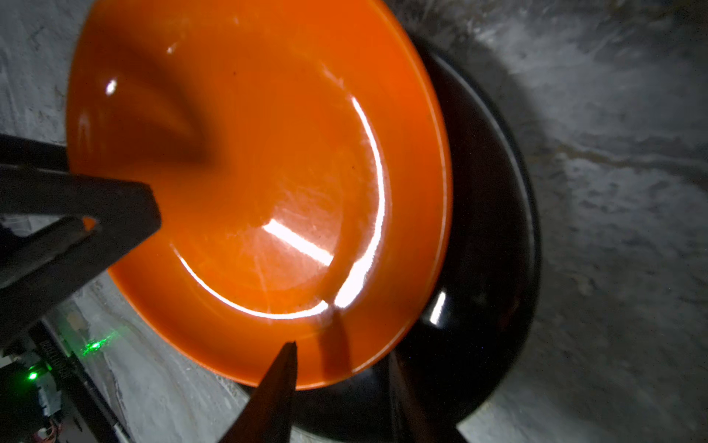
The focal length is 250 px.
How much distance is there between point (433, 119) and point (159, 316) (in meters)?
0.14

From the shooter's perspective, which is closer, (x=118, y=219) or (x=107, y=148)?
(x=118, y=219)

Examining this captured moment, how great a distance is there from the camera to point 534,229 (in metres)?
0.08

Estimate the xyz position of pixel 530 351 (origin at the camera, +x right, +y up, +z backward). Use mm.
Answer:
(66, -44, -86)

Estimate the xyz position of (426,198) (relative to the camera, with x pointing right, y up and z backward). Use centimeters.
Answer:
(2.5, 0.4, -7.4)

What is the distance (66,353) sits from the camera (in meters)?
0.23

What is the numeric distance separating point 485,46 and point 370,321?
0.307ft

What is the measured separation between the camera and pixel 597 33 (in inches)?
2.69

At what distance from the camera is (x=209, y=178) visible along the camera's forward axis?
0.11 meters

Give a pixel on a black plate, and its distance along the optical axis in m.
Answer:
[491, 229], 0.083 m

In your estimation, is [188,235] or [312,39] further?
[188,235]

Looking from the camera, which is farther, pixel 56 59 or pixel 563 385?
pixel 56 59

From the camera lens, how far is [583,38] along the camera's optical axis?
7.0 cm

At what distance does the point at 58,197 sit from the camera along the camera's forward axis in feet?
0.21

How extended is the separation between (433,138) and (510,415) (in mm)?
99

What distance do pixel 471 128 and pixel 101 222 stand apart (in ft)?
0.38

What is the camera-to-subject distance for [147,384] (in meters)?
0.19

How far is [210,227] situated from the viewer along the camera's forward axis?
11.3cm
